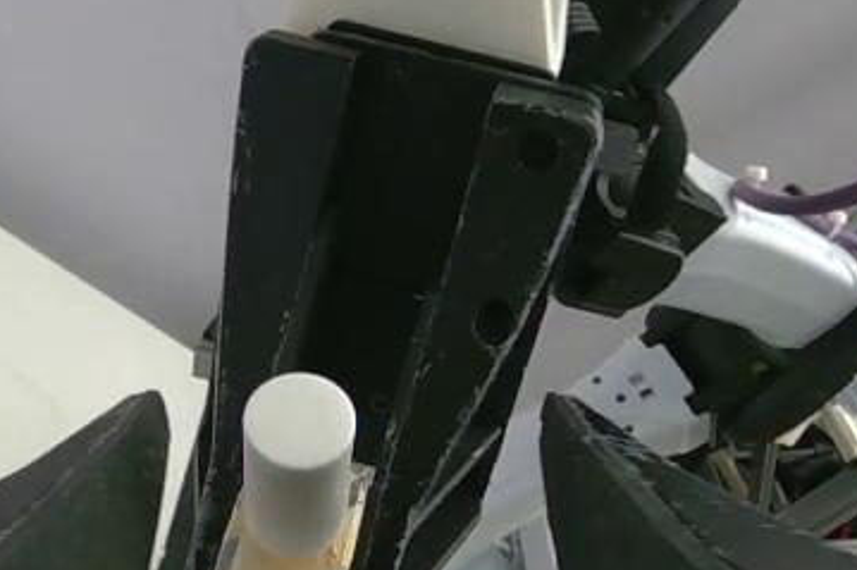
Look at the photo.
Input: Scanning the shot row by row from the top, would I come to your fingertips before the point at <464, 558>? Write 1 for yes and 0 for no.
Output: 1
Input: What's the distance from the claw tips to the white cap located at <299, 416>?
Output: 2.1 centimetres
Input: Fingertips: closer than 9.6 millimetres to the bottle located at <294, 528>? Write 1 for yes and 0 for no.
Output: 0
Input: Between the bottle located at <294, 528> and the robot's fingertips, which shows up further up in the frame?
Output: the robot's fingertips
